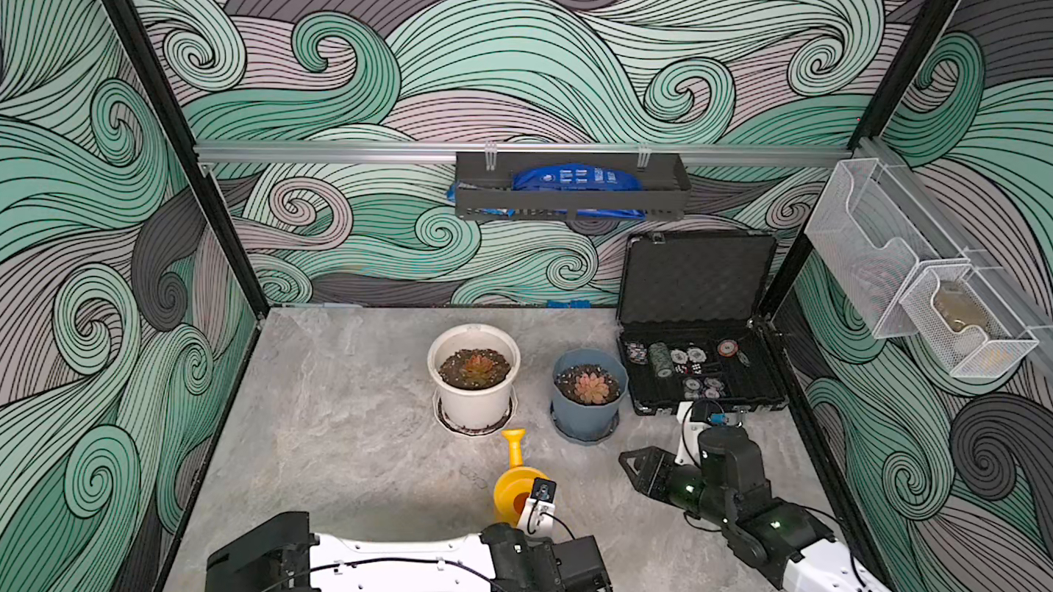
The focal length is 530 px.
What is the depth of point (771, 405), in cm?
103.0
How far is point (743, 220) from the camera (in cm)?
110.4
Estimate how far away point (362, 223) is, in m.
1.11
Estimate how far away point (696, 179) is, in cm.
102.9
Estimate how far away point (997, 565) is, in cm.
71.9
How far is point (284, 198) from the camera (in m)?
1.06
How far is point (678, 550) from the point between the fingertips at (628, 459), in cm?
20.0
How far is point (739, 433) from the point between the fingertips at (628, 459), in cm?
21.1
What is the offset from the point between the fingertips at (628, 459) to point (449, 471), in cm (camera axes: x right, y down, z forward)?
-28.6, 5.2, 15.2
